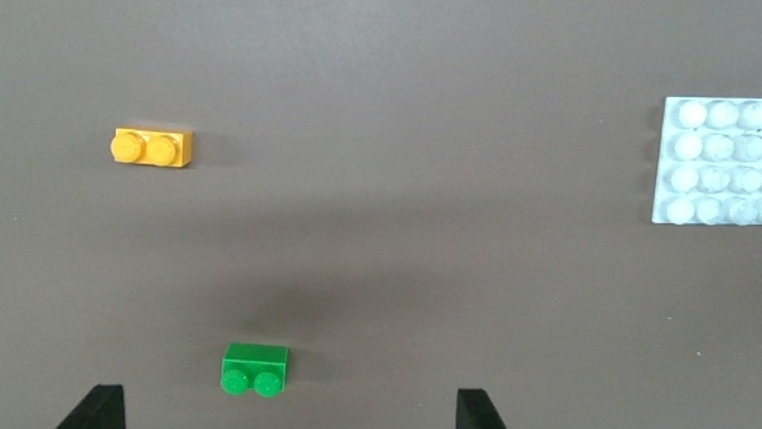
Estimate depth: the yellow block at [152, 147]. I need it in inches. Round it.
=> Somewhere near 20 inches.
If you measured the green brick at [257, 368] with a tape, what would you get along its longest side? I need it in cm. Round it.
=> About 7 centimeters.
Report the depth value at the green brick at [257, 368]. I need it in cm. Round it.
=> Approximately 56 centimeters.
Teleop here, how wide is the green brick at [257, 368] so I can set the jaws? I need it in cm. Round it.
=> Around 5 centimeters, I'd say.
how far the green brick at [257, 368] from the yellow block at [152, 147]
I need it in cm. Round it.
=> 24 centimeters or so.
